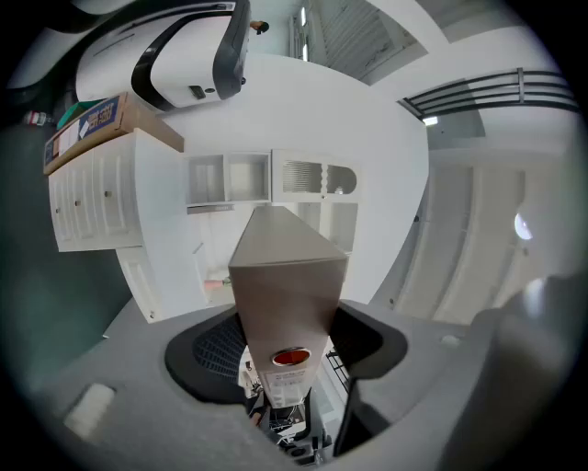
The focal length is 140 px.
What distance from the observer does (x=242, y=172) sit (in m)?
0.924

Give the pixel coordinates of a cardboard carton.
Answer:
(88, 125)

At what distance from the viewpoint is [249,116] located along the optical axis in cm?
81.0

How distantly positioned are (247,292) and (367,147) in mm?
1603

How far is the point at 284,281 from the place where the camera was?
6.5cm

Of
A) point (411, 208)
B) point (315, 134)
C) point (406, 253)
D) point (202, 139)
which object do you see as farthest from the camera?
point (406, 253)

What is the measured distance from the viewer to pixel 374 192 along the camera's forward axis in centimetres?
132.7

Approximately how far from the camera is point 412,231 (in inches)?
133.41

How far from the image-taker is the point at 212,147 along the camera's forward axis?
2.647 feet

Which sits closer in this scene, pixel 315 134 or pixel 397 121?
pixel 315 134

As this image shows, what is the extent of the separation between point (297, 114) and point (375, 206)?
3.892 ft

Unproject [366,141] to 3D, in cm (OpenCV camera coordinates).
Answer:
(71.6, -92.0, 112.4)

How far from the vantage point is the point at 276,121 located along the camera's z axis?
876 millimetres

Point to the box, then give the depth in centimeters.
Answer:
(285, 267), 6.2 centimeters

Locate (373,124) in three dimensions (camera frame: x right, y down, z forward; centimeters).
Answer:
(82.7, -113.6, 109.2)

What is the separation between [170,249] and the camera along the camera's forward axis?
0.516 m

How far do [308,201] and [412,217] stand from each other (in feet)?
6.394

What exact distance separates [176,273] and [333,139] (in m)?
1.450

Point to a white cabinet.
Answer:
[92,198]

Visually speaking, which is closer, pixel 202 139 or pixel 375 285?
pixel 202 139
